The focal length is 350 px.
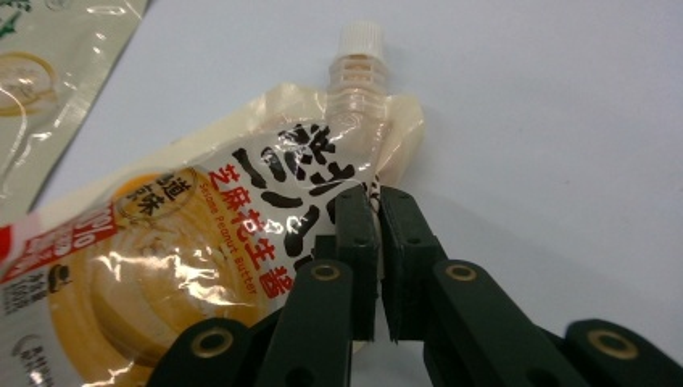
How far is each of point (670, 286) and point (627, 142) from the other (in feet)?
0.17

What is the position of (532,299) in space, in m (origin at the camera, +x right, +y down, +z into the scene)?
(0.059, 0.033, 0.107)

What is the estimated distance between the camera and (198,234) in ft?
0.27

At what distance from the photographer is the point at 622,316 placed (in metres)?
0.10

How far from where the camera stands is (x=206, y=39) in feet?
0.51

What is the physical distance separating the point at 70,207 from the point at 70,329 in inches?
2.53

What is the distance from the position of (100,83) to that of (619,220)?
20.5cm

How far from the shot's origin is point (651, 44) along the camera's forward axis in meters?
0.15

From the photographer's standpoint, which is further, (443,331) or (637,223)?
(637,223)

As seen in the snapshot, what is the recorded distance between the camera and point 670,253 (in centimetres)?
11.1

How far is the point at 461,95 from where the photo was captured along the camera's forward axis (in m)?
0.14

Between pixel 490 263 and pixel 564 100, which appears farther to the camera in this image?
pixel 564 100

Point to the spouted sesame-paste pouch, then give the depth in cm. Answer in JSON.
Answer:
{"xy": [242, 234], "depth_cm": 8.5}

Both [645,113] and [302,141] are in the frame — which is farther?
[645,113]

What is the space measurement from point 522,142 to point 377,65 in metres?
0.06

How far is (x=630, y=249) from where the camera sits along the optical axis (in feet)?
0.37

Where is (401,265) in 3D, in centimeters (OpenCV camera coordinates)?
(1.3, 1.5, 7.2)

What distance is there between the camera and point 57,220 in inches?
4.82
